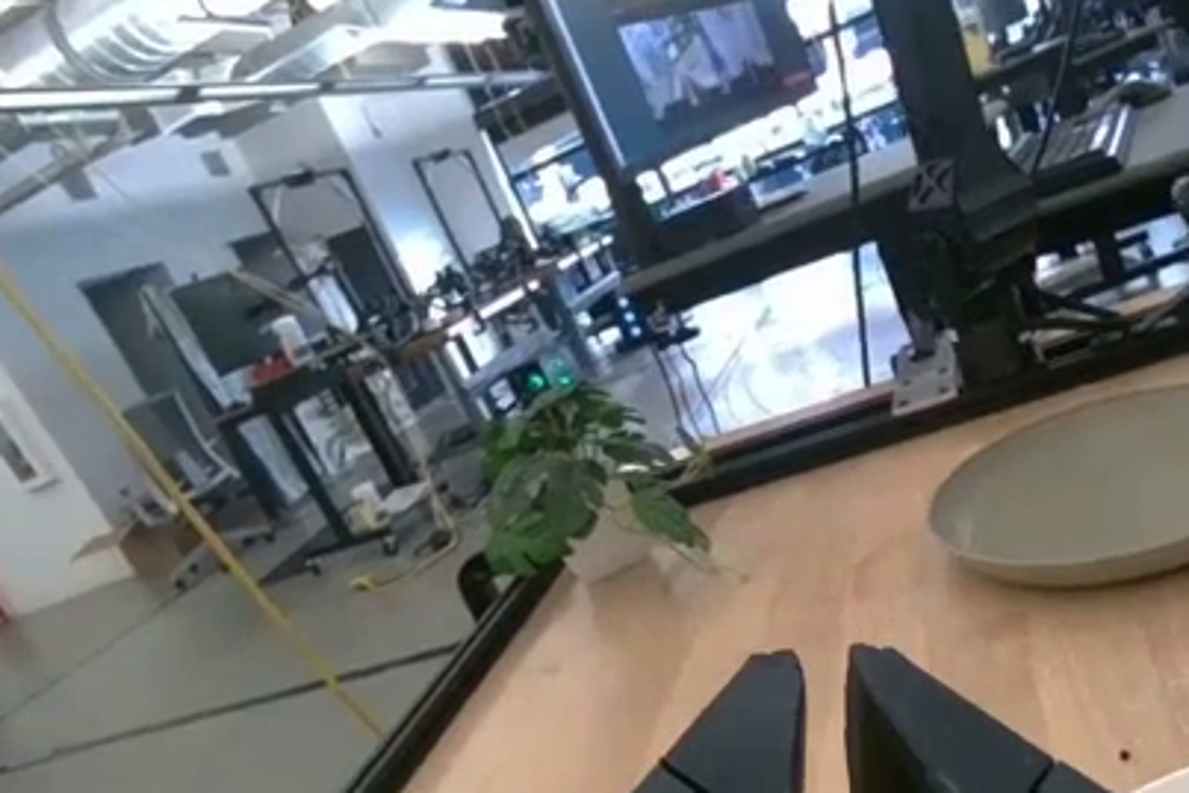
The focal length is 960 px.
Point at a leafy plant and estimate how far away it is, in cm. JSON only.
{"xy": [570, 446], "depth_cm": 66.8}
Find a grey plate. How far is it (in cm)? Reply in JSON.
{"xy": [1152, 476], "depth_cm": 50.4}
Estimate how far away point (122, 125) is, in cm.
421.9
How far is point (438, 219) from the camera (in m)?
4.55
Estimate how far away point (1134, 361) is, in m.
0.65
